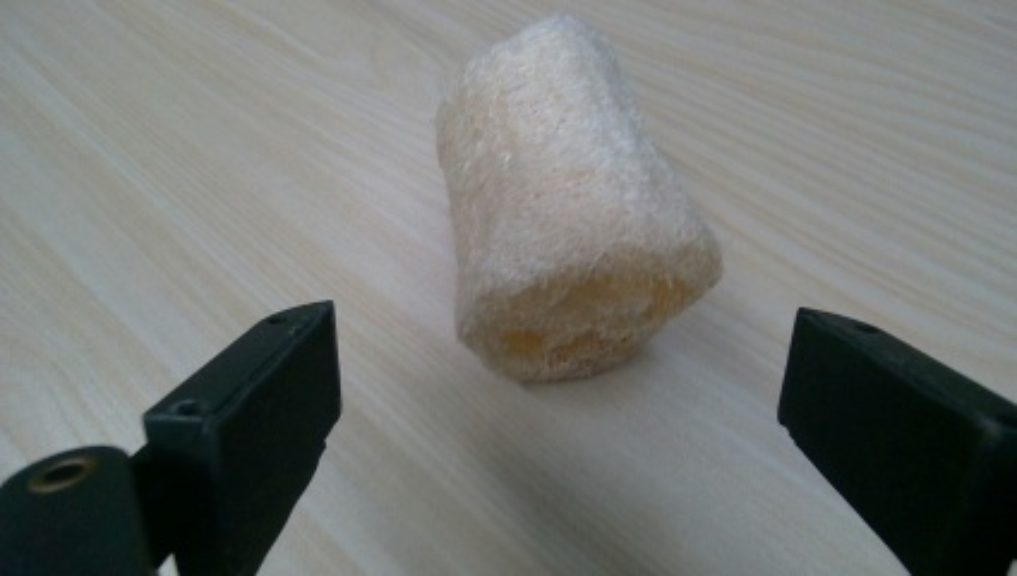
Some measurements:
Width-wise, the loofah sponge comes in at 0.052 m.
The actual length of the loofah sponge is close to 0.088 m.
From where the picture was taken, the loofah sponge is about 0.105 m away.
